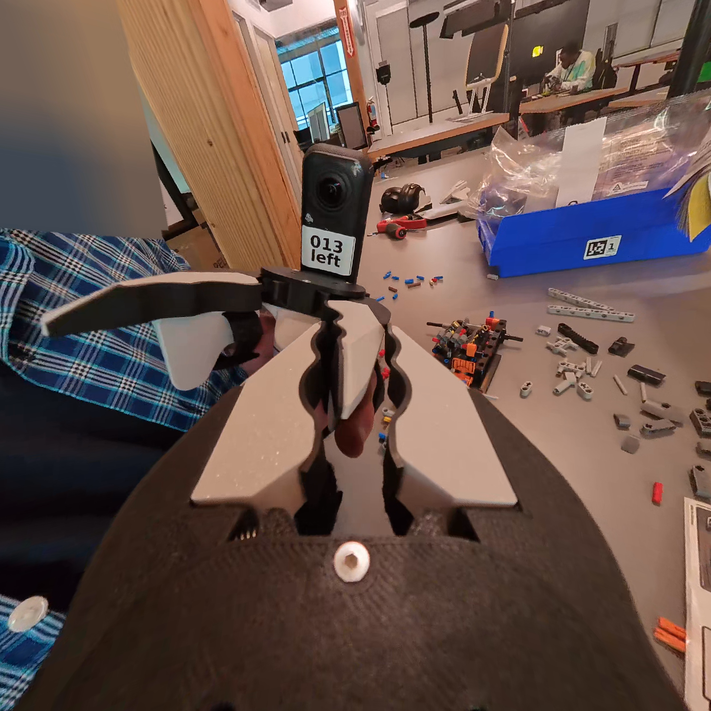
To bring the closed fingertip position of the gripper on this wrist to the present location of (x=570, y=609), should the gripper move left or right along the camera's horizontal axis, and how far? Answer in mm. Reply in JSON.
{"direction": "right", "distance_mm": 31}

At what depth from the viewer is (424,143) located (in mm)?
1629

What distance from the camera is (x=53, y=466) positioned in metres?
0.166

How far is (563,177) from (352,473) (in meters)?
0.461

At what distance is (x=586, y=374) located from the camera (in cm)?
31.0

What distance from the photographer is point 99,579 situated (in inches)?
1.98

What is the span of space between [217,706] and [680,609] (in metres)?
0.264

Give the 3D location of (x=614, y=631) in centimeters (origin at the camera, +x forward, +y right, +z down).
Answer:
(4.5, 3.9, 4.2)

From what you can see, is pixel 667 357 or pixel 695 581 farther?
pixel 667 357

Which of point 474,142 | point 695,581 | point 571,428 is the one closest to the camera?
point 695,581

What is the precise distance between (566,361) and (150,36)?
83.5cm

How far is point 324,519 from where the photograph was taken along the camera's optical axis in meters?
0.257

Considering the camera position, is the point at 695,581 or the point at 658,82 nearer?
the point at 695,581

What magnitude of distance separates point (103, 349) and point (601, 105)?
5502mm

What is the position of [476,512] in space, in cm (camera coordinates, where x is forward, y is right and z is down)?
(6.1, 2.5, 3.2)

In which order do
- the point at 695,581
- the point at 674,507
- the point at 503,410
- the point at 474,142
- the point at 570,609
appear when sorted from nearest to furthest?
1. the point at 570,609
2. the point at 695,581
3. the point at 674,507
4. the point at 503,410
5. the point at 474,142

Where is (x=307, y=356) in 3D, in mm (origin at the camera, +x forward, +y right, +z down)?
(106, -17, 0)

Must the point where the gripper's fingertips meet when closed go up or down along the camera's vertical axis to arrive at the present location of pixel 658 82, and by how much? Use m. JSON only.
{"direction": "up", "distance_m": 3.379}

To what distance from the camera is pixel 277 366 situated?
0.102 metres

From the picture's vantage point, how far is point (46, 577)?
15.9 cm

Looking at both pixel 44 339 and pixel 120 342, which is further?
pixel 120 342

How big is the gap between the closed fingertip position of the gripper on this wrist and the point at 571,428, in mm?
242

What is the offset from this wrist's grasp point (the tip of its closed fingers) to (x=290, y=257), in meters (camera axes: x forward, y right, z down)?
(0.609, -0.165, -0.234)

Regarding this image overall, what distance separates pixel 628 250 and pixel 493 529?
0.562 metres

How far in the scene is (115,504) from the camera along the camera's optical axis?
7.58 inches

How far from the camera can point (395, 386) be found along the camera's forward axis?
0.104 metres
